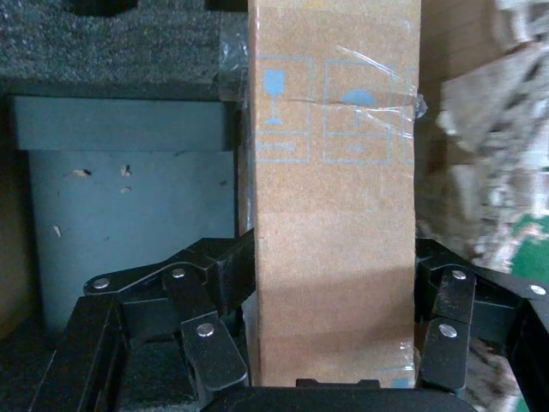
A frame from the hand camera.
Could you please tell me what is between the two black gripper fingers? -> a brown cardboard box
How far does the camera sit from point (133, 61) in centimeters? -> 24
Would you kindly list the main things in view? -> cardboard box, black gripper, grey foam, blue-grey box-like object, torn scraps
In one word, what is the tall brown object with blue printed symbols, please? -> box
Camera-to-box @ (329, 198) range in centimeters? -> 12
